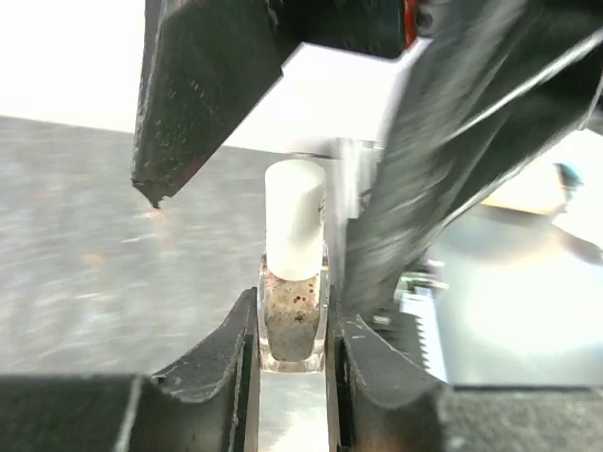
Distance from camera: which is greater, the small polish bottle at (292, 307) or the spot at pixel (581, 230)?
the spot at pixel (581, 230)
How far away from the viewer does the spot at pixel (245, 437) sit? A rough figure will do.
approx. 10 centimetres
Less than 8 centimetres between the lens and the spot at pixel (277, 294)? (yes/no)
no
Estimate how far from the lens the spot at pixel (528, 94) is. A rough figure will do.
approx. 11 centimetres
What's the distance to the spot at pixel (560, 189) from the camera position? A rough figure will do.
approx. 89 centimetres
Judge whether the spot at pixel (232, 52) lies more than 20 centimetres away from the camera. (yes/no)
no
